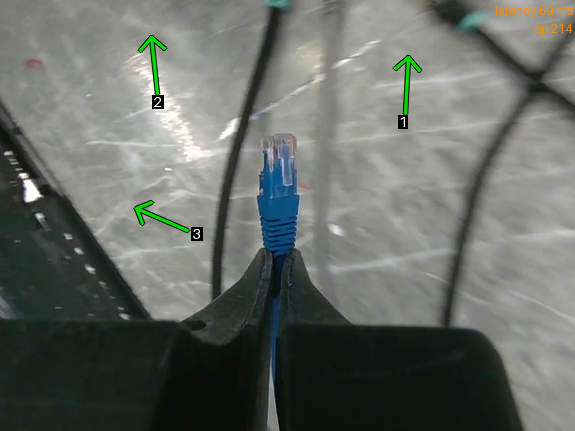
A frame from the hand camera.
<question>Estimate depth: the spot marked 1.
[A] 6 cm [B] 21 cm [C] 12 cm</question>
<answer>B</answer>
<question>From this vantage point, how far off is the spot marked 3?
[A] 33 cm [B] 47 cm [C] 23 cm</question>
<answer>C</answer>
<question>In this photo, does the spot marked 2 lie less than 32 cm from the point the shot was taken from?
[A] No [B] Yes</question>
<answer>B</answer>
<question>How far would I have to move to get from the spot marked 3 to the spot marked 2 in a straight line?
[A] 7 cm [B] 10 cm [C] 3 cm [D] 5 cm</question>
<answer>B</answer>
